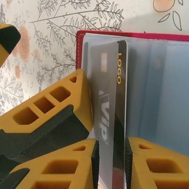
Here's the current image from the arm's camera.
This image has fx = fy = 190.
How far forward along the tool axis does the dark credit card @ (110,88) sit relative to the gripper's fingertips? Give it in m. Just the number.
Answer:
0.027
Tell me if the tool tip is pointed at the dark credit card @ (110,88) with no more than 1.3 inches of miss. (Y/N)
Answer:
Y
